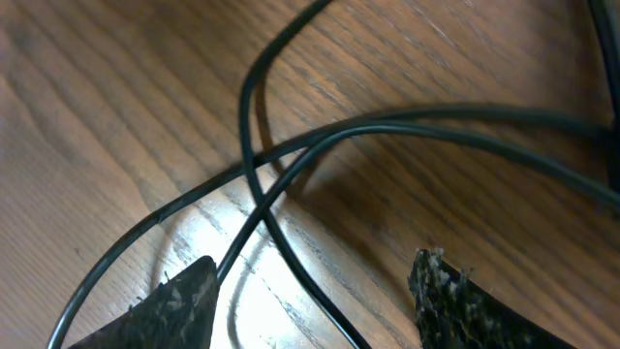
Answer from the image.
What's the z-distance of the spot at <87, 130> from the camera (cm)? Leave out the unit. 14.6
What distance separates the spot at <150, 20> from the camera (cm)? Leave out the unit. 13.5
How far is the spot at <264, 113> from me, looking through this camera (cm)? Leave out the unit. 12.8
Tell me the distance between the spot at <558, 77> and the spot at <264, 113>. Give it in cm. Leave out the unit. 10.5
